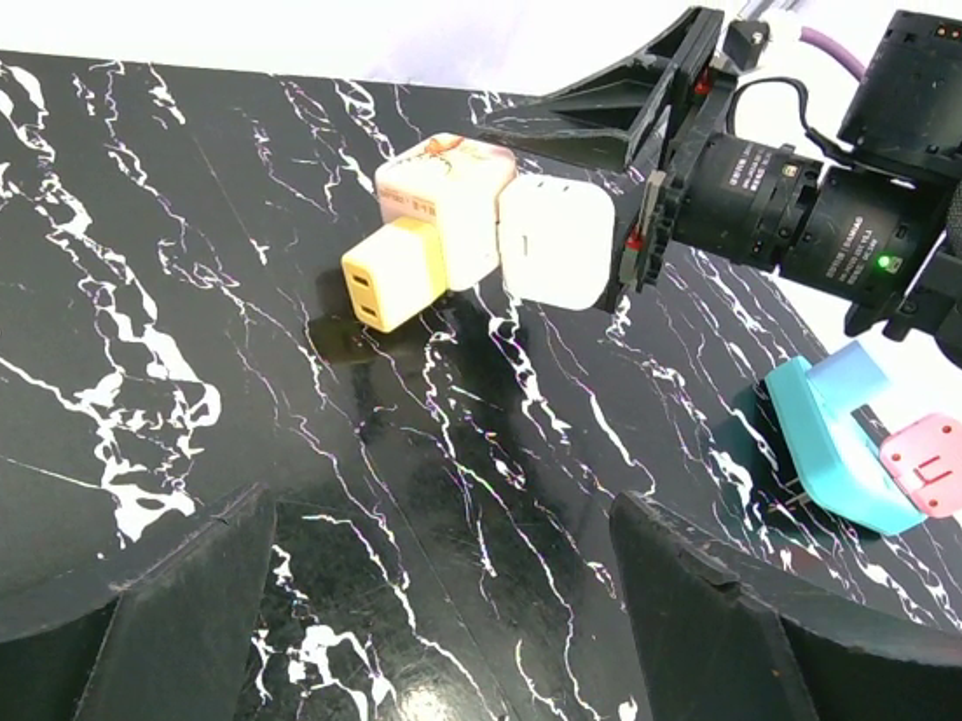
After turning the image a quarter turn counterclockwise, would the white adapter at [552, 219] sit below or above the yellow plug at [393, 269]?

Above

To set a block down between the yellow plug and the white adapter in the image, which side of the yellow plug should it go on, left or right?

Right

